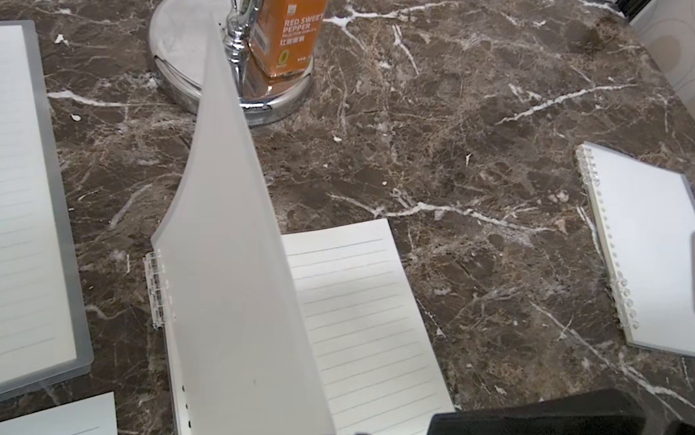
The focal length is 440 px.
Of the point at x=610, y=42 and the point at x=205, y=39, the shallower in depth is the point at x=205, y=39.
Weighing the point at x=152, y=284 against the point at x=480, y=355 for camera distance, the nearer is the point at x=152, y=284.
Between the point at x=96, y=300 and the point at x=352, y=90, the object deeper in the scene is the point at x=352, y=90.
